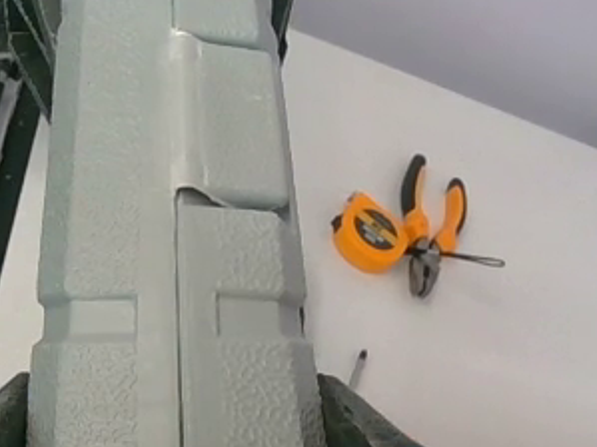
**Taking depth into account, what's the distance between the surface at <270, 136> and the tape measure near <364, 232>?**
Approx. 496 millimetres.

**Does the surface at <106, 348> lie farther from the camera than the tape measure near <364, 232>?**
No.

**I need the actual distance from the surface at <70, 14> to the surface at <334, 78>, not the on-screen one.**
Approx. 634 millimetres.

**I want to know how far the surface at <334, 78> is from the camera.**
Approx. 784 millimetres.

